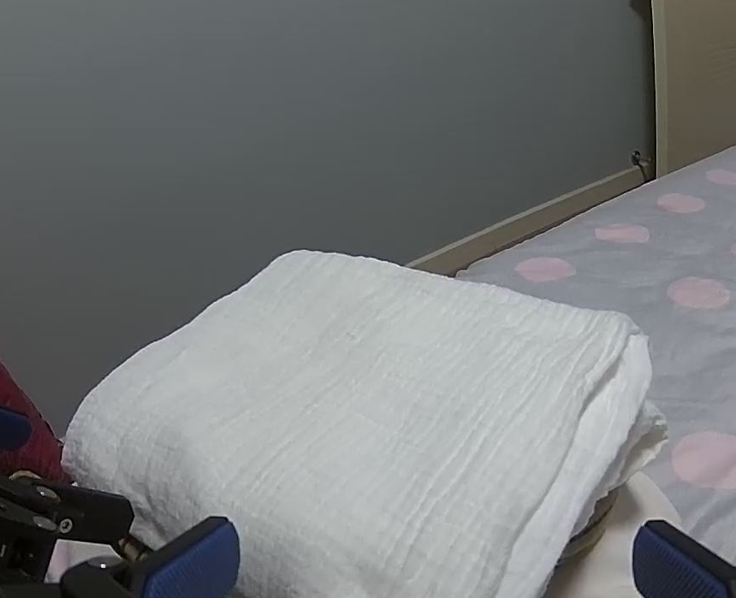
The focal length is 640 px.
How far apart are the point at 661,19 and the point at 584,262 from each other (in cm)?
148.5

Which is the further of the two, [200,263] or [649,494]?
[200,263]

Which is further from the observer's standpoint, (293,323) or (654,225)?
(654,225)

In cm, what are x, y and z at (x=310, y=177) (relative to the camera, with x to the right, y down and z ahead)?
(-14.2, -29.5, 152.0)

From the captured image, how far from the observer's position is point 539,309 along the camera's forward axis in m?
0.292

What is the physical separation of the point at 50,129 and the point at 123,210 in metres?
0.250

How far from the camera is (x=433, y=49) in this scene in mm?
1561

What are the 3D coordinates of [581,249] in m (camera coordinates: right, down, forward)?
(0.265, -0.066, 0.763)

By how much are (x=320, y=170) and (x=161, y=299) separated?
1.596 feet

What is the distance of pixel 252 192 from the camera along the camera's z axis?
1461 millimetres

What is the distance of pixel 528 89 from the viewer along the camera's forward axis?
1.756 m

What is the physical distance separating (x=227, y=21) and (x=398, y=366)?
49.08 inches

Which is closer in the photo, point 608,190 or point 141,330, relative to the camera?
point 141,330

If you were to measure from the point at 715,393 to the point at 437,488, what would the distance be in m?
0.408

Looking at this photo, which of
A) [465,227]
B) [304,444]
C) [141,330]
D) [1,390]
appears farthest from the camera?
[465,227]

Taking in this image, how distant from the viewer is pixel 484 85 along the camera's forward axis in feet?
5.498

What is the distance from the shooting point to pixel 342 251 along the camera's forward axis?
163.8cm

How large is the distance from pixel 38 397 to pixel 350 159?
3.110ft

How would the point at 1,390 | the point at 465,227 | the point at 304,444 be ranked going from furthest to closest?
the point at 465,227
the point at 1,390
the point at 304,444

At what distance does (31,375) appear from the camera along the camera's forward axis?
1.318m

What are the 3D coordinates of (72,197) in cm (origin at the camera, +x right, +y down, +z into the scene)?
(-63.6, -22.9, 125.1)

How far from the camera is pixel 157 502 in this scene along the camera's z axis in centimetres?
25.6

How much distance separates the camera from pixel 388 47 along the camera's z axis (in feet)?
4.907
